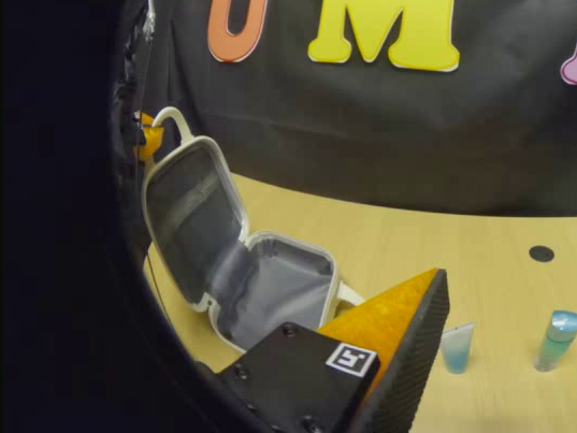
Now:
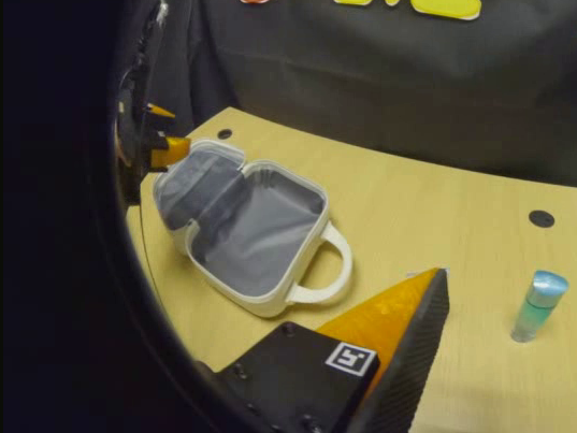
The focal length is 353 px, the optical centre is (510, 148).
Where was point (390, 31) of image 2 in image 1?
[370, 88]
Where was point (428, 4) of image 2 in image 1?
[406, 59]
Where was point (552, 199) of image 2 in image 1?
[549, 233]
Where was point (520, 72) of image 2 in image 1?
[504, 116]
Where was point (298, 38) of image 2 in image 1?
[278, 97]
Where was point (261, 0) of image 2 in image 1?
[237, 59]
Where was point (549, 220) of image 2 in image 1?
[549, 254]
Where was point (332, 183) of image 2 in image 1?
[334, 243]
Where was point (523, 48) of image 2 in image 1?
[505, 93]
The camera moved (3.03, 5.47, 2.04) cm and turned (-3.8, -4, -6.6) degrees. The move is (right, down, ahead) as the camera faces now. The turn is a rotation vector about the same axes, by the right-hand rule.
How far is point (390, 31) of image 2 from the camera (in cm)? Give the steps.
In image 1: (370, 88)
Lens distortion: too large to triangulate
Depth ≈ 68.3 cm
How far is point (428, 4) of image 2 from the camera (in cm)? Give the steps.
In image 1: (406, 59)
Lens distortion: too large to triangulate
Depth ≈ 66.0 cm
